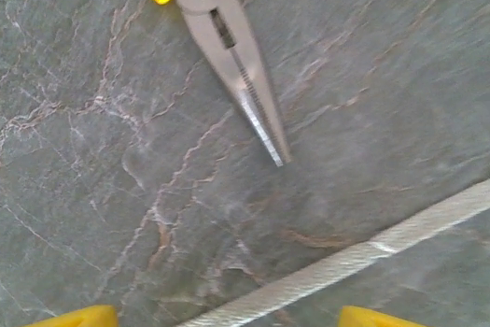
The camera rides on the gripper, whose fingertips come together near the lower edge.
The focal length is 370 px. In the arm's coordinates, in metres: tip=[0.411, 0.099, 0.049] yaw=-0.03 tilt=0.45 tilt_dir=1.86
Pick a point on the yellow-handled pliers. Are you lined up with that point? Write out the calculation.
Yellow-handled pliers: pixel (232, 59)
Where the gripper would land: (242, 286)
Gap right in the picture: about -0.002 m
Gap up in the picture: about 0.074 m
Picture right, in the arm's axes = (cos(yaw), sin(yaw)) = (cos(-0.03), sin(-0.03)) = (1.000, -0.030)
Picture up, in the arm's axes = (-sin(yaw), cos(yaw)) = (0.030, 1.000)
Move = gap right * picture right + gap up * picture up = -0.002 * (1.000, -0.030) + 0.074 * (0.030, 1.000) = (0.000, 0.074) m
Target = tip + move = (0.411, 0.099) + (0.000, 0.074) = (0.411, 0.173) m
Length of the move = sqrt(0.000^2 + 0.074^2) = 0.074 m
Lined up (within 0.02 m)? 0.074 >= 0.02, so no
